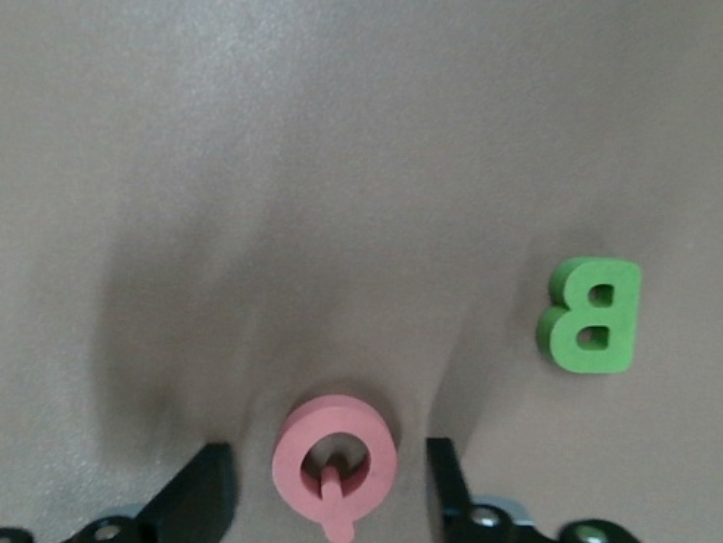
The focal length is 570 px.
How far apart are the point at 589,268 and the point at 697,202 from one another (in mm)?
41

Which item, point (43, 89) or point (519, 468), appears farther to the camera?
point (519, 468)

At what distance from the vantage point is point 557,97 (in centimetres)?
15.0

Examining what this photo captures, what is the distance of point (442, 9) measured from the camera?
0.465 feet

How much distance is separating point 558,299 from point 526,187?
0.032 metres

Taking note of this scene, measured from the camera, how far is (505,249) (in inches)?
6.10

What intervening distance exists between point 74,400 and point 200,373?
32mm

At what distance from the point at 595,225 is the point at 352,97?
0.249 ft

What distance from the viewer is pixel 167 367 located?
0.147m

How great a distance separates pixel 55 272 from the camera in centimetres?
13.9

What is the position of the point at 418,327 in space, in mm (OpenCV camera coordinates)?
(16, 15, 155)

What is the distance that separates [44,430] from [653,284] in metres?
0.169

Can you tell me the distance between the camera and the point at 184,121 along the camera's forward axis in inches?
5.40

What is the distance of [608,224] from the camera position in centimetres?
15.8

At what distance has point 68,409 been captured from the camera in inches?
5.70

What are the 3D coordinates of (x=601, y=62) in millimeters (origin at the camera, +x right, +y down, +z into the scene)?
(64, -56, 150)

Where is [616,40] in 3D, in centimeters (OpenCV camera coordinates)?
(6.8, -6.2, 15.0)

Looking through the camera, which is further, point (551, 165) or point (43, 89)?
point (551, 165)

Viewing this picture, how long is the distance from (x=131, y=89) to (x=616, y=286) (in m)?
0.134

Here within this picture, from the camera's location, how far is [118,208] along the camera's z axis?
0.454 feet
